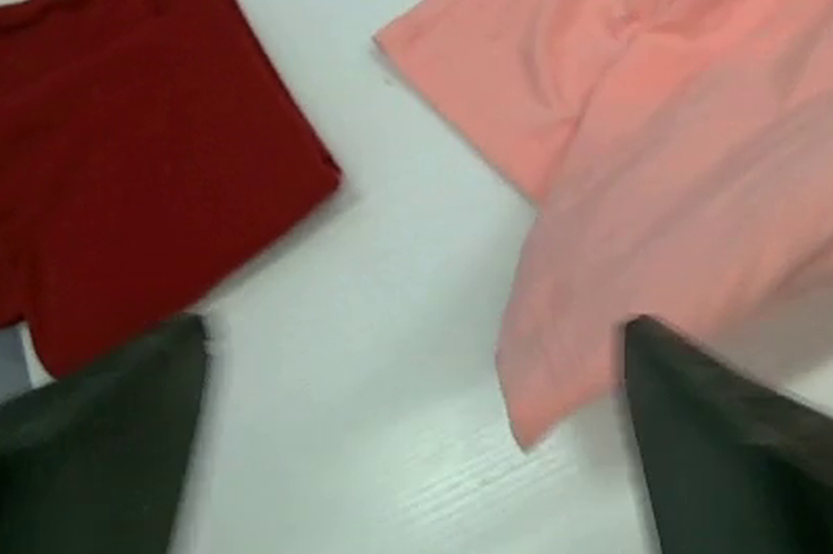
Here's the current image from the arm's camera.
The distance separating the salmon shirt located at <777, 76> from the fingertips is 0.361 m.
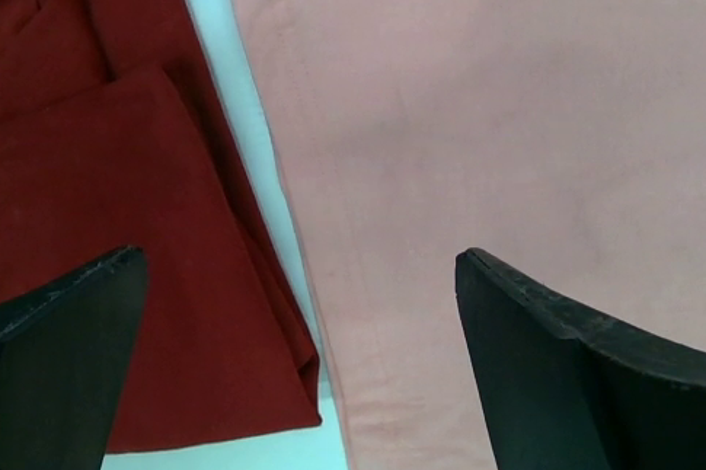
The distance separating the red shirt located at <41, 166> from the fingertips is 0.168 m.
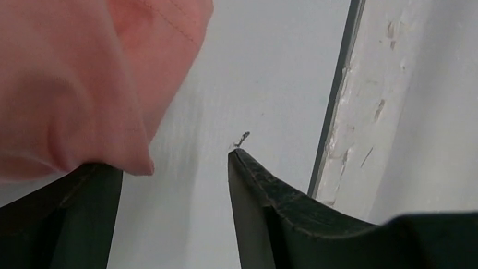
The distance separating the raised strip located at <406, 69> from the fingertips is 0.213 m.
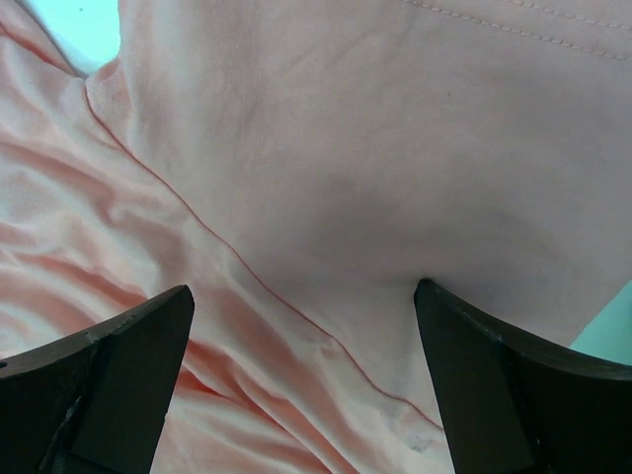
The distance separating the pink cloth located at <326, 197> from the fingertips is 0.036 m.
